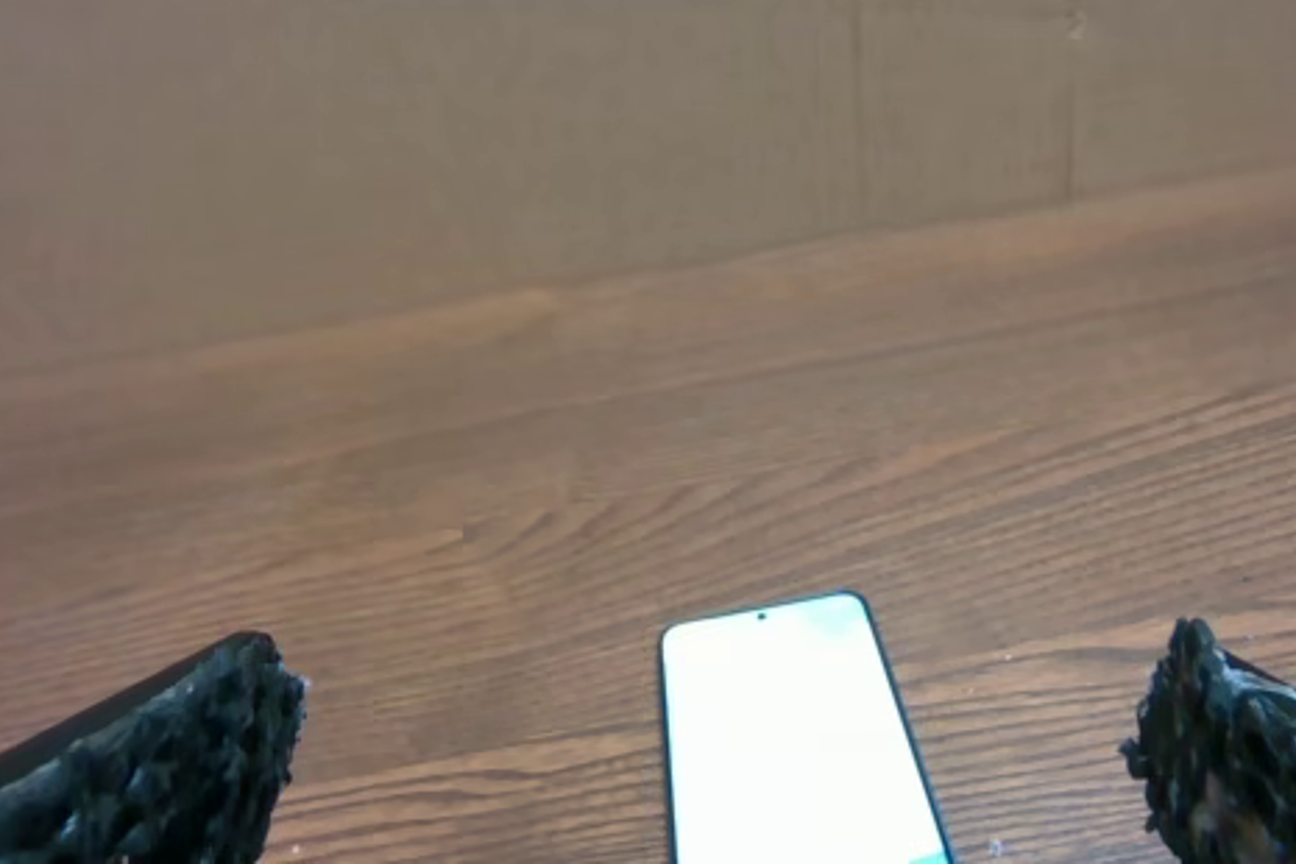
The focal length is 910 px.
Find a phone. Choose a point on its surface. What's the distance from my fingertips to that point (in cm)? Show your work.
Where the fingertips would meet: pixel (723, 684), depth ≈ 9.5 cm
Phone: pixel (795, 762), depth ≈ 27.1 cm
Ahead = object depth - fingertip depth = 27.1 - 9.5 = 17.6 cm
Right of the fingertips ≈ 2.0 cm
Down from the fingertips ≈ 8.6 cm
Straight-line distance = sqrt(ahead^2 + right^2 + down^2) = sqrt(17.6^2 + 2.0^2 + 8.6^2) = 19.7 cm
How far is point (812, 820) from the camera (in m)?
0.25
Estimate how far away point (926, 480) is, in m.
0.39
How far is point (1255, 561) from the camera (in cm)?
32.5
